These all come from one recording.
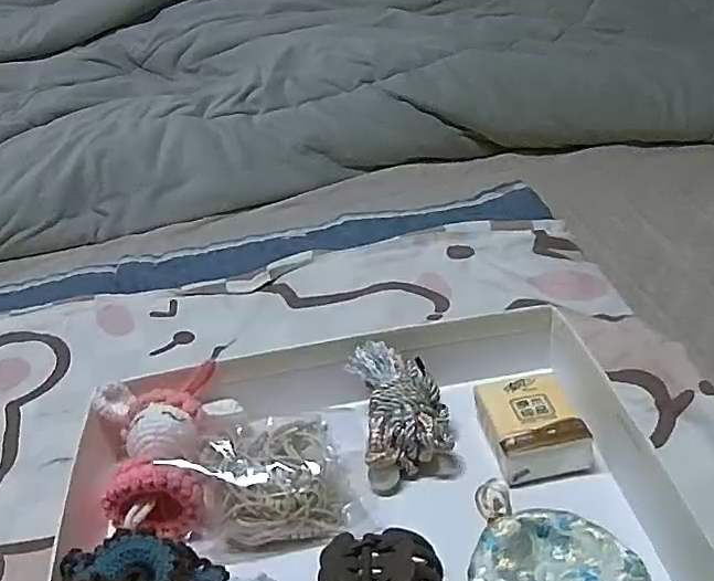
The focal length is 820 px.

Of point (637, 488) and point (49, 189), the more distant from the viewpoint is point (49, 189).
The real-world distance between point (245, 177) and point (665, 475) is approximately 605 mm.
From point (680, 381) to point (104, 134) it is 661 mm.
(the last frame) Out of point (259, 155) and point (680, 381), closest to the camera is point (680, 381).
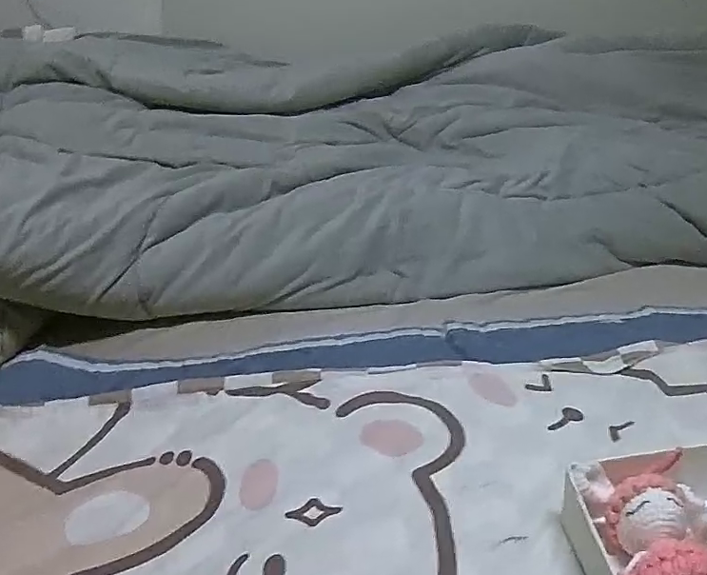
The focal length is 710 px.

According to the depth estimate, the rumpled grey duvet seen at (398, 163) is 890 mm from the camera.
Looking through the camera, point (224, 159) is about 850 mm away.
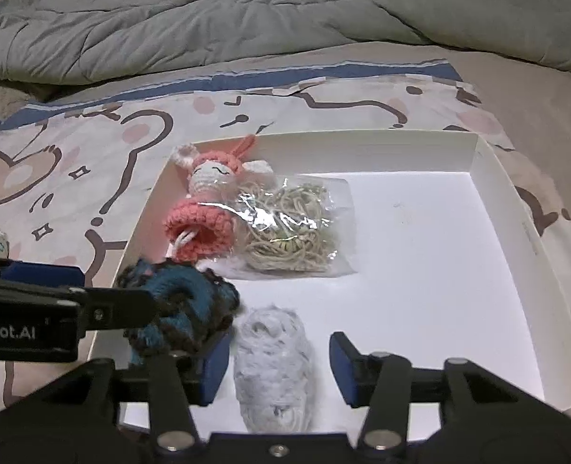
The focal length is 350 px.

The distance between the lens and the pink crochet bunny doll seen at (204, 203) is 275 mm.
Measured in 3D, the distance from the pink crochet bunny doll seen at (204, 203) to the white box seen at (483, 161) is 265 mm.
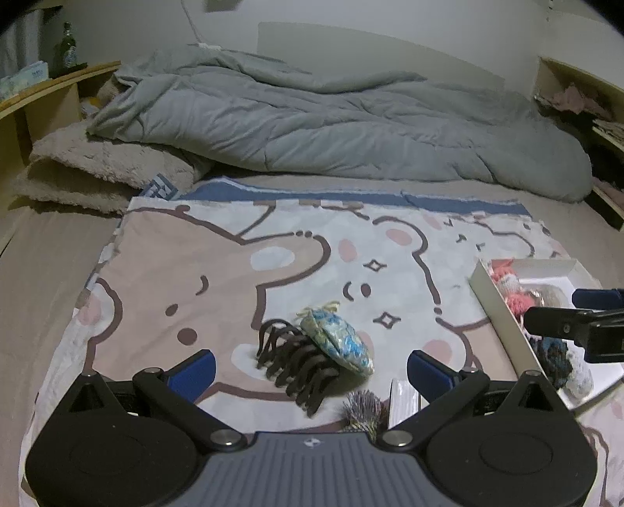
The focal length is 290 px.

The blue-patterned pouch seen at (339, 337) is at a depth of 252 mm.
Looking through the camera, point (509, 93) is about 822 mm away.
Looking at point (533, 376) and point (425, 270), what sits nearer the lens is point (533, 376).
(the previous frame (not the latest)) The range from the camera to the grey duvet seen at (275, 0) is 589 mm.
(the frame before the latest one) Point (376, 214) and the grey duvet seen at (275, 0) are 535 mm apart.
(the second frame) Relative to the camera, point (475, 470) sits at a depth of 484 mm.
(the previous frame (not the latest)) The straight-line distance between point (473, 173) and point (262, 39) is 476 mm.
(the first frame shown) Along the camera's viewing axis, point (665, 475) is 387 mm out.
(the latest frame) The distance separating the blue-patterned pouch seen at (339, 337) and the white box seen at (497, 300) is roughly 261 mm.
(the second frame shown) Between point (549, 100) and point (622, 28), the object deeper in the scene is point (622, 28).
